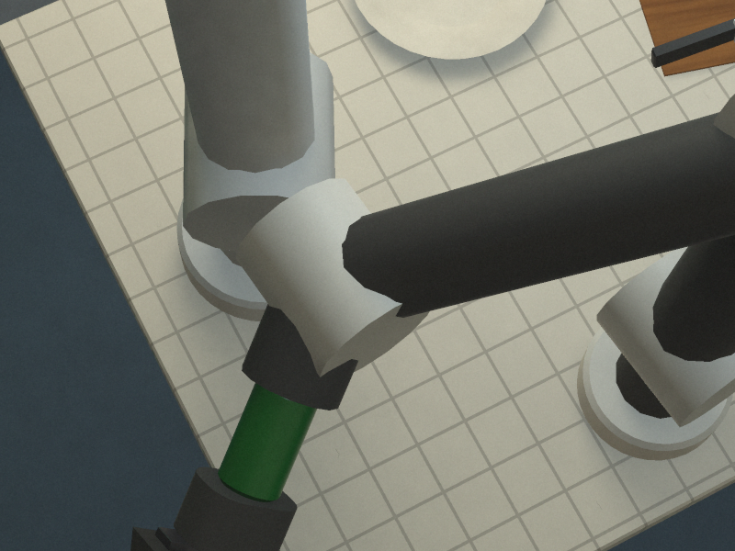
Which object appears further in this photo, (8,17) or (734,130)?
(8,17)

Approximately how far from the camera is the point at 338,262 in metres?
0.91

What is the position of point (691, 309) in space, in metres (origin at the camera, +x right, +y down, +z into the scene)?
(0.192, 0.020, 0.950)

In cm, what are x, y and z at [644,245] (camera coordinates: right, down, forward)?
(14.4, -1.5, 83.1)

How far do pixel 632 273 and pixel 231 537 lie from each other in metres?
0.41

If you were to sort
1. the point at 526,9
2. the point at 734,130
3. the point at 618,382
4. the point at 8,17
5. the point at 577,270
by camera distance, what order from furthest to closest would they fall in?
the point at 8,17 > the point at 526,9 > the point at 618,382 > the point at 577,270 > the point at 734,130

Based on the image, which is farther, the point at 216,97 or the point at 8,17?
the point at 8,17

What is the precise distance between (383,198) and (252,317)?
13.9 cm

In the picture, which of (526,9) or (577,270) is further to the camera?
(526,9)

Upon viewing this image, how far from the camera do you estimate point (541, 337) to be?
1.17 meters

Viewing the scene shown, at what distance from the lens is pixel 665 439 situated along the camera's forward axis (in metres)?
1.11

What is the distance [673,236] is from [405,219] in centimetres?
15.4

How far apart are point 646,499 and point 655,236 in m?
0.36

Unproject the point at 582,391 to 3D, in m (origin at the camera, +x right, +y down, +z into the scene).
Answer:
(0.152, 0.082, 1.137)

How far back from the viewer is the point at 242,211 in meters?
1.00

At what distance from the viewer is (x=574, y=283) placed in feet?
3.90

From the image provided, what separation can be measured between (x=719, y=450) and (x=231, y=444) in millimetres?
386

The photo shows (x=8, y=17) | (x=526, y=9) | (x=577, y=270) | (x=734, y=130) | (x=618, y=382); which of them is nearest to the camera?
(x=734, y=130)

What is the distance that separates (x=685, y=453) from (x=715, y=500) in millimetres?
649

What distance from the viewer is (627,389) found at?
1107 millimetres

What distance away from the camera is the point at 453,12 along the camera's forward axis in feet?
4.13

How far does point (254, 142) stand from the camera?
3.094 ft

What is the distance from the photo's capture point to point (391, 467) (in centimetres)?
113.4
